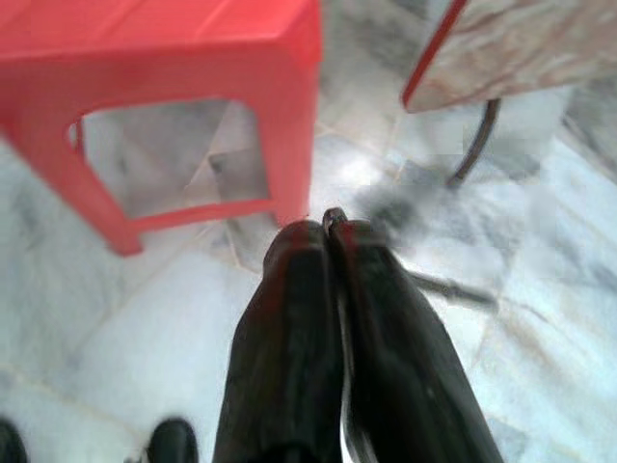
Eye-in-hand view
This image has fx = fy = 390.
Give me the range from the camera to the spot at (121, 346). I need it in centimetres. The depth is 59.8 centimetres.
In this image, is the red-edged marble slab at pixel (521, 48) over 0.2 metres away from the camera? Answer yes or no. yes
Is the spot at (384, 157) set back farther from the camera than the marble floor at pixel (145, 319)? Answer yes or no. yes
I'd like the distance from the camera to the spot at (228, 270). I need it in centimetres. Estimated at 64.7 centimetres.
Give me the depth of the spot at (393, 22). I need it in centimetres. The camera is 84.4 centimetres from the spot at (393, 22).
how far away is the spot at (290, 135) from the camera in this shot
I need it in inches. Depth: 15.5 inches.
